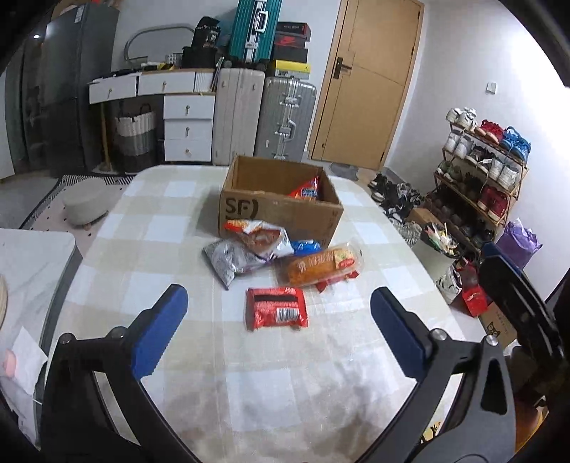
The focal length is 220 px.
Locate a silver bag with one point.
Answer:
[232,258]

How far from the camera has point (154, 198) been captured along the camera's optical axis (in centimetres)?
53.3

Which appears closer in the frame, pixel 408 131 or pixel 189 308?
pixel 189 308

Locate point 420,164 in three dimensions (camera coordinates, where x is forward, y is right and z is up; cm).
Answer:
(228.7, 176.4, 76.2)

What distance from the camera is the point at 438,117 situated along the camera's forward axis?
6.192 feet

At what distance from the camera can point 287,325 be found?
322mm

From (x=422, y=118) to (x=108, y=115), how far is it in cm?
345.6

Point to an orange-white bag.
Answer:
(260, 235)

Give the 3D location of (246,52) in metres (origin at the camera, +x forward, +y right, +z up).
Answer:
(1.353, -0.263, 1.377)

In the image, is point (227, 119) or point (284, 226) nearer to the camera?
point (284, 226)

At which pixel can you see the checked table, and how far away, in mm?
[150, 249], 397 mm

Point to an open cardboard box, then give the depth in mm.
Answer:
[281, 210], 423 mm

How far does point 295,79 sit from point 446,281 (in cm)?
187.6

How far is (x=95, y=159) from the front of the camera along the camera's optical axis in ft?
4.670

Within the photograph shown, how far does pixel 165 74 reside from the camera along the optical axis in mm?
1188

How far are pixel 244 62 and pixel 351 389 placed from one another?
1975 millimetres

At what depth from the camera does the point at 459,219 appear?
141.0cm

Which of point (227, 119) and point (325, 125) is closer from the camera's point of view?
point (227, 119)

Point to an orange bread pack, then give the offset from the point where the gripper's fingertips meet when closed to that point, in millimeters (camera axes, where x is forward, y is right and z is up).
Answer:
(321, 264), offset (247, 73, -34)

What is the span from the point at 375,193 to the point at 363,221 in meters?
1.847

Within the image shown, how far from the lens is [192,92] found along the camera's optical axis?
1381mm

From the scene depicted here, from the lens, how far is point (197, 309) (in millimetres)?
321

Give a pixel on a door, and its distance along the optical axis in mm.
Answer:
[367, 82], 2140 mm
